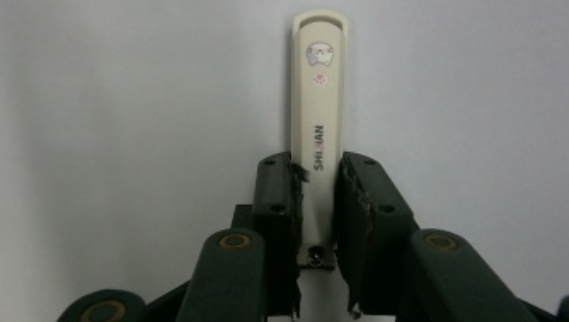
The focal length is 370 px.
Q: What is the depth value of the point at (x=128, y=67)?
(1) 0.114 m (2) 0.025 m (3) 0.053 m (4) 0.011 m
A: 1
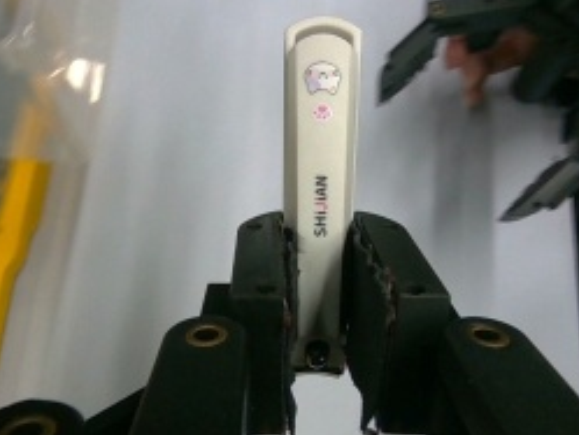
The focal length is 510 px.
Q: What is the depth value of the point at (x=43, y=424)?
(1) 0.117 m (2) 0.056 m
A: 2
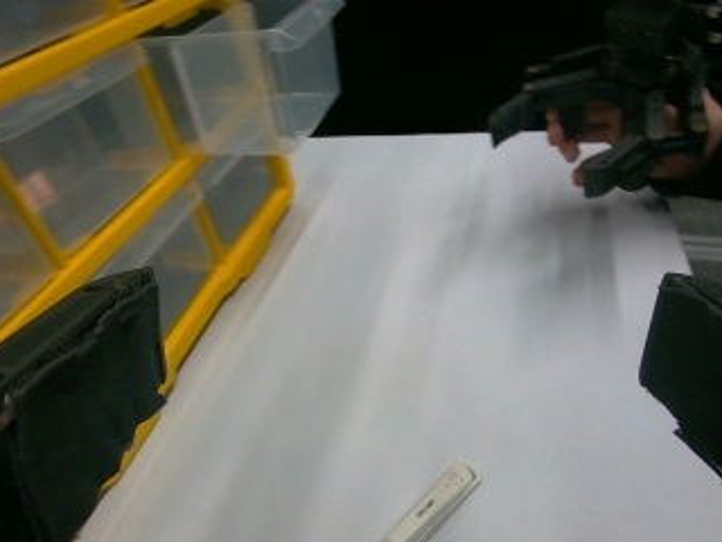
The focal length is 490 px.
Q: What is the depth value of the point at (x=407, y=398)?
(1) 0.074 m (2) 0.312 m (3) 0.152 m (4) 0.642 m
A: 2
